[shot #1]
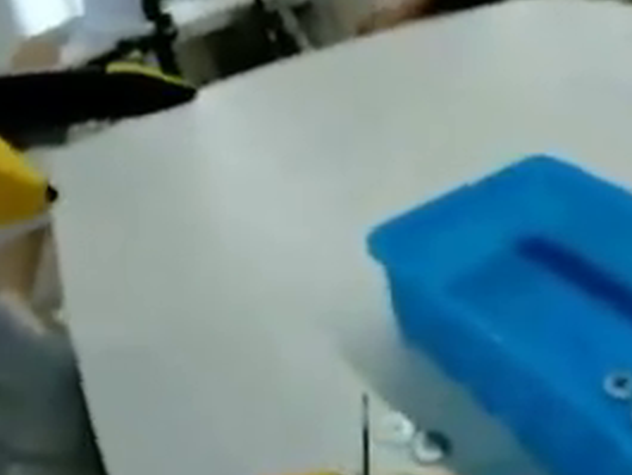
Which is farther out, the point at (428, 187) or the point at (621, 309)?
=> the point at (428, 187)
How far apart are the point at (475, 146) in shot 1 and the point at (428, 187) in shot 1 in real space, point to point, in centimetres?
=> 7.8 centimeters
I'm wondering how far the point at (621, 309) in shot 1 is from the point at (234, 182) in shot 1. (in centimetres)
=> 32.8 centimeters
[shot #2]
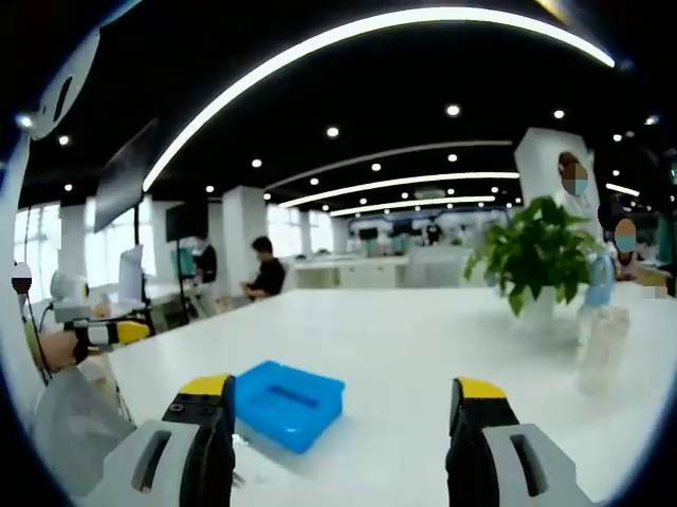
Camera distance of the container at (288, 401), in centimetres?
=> 31.8 centimeters
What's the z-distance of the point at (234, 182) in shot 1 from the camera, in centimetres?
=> 44.2 centimeters
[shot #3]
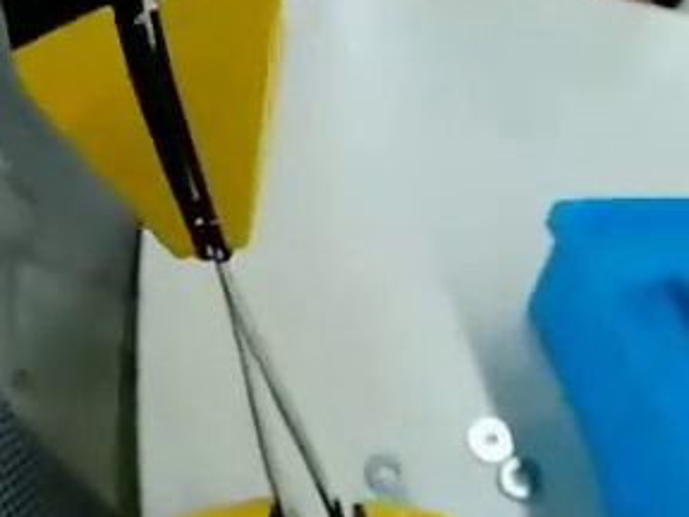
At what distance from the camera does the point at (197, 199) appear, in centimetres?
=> 8.6 centimeters
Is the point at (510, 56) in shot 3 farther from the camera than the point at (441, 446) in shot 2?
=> yes
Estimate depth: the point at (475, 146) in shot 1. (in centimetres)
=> 40.8 centimeters
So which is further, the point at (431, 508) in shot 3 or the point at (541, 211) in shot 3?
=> the point at (541, 211) in shot 3
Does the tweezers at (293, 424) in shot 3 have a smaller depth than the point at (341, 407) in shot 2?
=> yes
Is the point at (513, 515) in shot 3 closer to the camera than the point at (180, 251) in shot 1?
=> yes
